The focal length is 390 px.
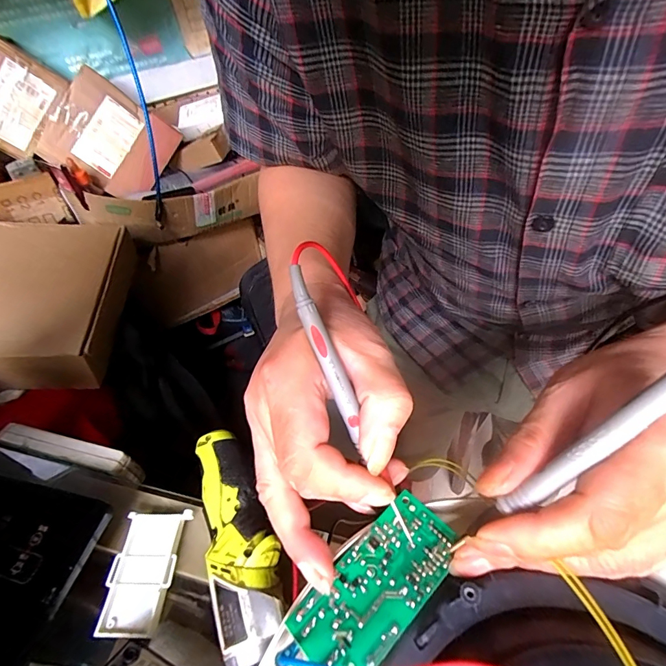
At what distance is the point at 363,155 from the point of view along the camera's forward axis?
30.5cm

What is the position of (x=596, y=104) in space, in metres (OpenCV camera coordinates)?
(0.130, -0.112, 0.191)

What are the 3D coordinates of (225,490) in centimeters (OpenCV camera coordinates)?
(-9.1, 13.3, 32.8)

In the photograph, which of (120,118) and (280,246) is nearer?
(280,246)

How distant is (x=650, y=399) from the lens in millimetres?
147

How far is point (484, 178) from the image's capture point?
26.3 cm

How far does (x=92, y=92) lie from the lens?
28.03 inches

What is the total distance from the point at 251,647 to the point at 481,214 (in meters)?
0.340

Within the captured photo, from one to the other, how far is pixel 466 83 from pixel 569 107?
5.9 centimetres

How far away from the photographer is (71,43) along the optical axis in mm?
729

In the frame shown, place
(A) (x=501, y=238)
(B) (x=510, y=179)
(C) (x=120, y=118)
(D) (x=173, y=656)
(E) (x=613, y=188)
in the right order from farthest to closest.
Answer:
(C) (x=120, y=118) > (D) (x=173, y=656) > (A) (x=501, y=238) > (B) (x=510, y=179) > (E) (x=613, y=188)

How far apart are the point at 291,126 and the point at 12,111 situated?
666mm

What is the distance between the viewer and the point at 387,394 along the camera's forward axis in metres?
0.185

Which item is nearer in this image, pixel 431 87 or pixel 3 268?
pixel 431 87

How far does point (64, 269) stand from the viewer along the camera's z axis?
24.05 inches

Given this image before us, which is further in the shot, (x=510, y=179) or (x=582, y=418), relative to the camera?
(x=510, y=179)

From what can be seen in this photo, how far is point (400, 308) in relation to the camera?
0.574 m

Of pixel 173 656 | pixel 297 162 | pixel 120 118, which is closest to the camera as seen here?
pixel 297 162

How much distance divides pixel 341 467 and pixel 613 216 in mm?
218

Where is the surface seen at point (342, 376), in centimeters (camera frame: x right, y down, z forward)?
(0.5, 2.2, 19.8)

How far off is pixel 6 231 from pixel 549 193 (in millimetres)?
792

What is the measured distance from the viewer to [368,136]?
295 millimetres

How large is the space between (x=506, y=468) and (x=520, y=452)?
1.0cm
